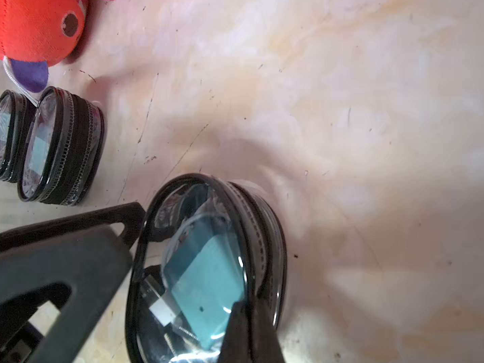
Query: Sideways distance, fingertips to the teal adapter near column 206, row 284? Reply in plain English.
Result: The TCP must translate sideways to align with the teal adapter near column 206, row 284, by 20 millimetres left.
